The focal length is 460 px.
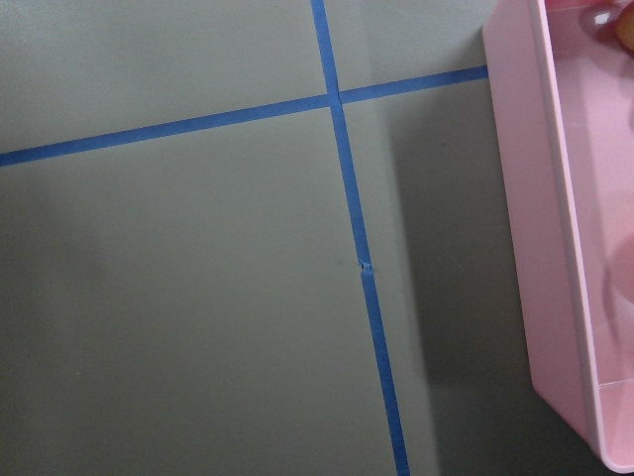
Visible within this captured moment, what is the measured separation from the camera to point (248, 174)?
363 millimetres

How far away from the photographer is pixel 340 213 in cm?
36.5

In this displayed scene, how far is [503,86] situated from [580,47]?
8.5cm

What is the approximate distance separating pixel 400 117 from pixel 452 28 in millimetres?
80

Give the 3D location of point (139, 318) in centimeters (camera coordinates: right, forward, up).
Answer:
(-14.1, 36.6, -6.2)

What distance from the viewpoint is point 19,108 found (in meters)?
0.359

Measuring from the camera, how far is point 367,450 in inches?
14.58

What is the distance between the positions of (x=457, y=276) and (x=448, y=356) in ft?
0.212

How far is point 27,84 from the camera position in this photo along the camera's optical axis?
359 millimetres

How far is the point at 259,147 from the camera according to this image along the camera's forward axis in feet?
1.189

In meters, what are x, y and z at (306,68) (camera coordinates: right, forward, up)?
(-0.009, 0.361, 0.134)

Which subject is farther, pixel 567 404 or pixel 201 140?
pixel 201 140

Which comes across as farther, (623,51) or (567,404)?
(623,51)

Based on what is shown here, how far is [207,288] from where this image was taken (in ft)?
1.199

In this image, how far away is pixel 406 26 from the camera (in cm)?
36.1

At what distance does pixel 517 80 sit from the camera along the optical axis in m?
0.307

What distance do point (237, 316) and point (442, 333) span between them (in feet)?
0.538

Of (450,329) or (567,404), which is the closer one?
(567,404)

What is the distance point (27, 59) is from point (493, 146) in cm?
37.2

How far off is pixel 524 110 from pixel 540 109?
0.081 feet

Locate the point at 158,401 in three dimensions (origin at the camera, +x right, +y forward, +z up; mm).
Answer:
(-126, 368, -128)
